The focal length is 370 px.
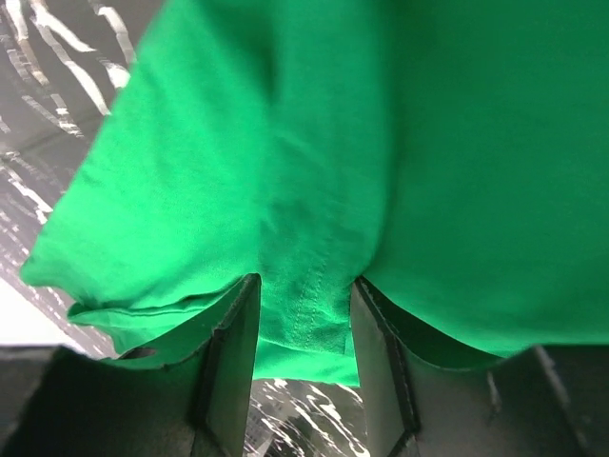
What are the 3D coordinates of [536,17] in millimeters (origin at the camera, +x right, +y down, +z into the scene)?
(48, -46, 78)

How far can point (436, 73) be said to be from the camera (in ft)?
0.308

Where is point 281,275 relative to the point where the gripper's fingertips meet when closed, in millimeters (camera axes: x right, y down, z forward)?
(-10, -1, 6)

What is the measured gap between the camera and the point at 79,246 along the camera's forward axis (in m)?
0.306

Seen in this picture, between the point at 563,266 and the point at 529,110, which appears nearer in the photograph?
the point at 529,110

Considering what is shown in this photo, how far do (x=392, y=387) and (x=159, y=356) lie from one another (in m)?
0.046

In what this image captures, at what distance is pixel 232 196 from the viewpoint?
0.162 metres

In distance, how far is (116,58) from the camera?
0.159m

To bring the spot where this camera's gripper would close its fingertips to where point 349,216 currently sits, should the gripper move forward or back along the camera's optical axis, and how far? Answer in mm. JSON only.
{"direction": "back", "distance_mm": 20}

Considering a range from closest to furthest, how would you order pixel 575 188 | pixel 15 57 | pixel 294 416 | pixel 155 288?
pixel 575 188 → pixel 15 57 → pixel 155 288 → pixel 294 416

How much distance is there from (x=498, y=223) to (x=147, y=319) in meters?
0.293

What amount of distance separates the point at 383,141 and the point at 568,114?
0.149 ft

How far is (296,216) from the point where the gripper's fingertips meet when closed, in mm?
27

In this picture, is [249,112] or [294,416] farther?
[294,416]

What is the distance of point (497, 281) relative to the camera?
0.123 metres

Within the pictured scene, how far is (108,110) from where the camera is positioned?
0.186 m

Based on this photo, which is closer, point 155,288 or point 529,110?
point 529,110

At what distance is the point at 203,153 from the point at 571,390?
0.148 meters

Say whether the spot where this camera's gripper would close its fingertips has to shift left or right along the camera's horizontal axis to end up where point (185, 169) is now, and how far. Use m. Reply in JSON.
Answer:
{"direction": "left", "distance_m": 0.054}

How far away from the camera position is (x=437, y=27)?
0.287 ft

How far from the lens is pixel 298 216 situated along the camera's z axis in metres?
0.139

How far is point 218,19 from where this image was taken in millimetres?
113

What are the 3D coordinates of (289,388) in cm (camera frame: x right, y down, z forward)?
(-1.6, 13.3, 31.5)

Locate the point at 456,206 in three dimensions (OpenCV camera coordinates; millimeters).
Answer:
(45, -8, 114)

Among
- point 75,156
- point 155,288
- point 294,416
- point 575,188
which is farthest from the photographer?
point 294,416

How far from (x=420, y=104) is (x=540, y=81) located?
28mm

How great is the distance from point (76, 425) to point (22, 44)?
0.222 metres
